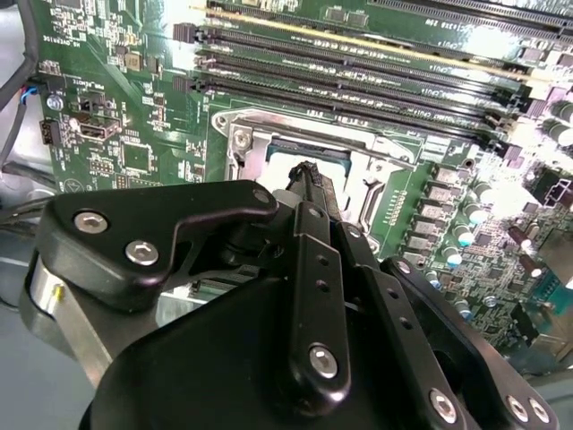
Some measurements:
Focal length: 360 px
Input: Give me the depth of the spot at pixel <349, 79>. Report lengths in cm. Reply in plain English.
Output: The camera sees the spot at pixel <349, 79> at a depth of 16.2 cm.
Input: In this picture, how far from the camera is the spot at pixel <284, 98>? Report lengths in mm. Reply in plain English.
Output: The camera sees the spot at pixel <284, 98> at a depth of 169 mm.
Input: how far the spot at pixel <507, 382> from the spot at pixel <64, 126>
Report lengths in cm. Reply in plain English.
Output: The Euclidean distance from the spot at pixel <507, 382> to the spot at pixel <64, 126> measures 22.3 cm.
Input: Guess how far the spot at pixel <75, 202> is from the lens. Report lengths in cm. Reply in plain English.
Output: From the viewpoint of this photo, the spot at pixel <75, 202> is 7.7 cm away.
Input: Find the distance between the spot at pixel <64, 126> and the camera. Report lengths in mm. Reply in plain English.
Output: The estimated depth of the spot at pixel <64, 126> from the camera is 192 mm.
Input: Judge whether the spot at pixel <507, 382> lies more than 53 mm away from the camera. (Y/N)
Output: Y.
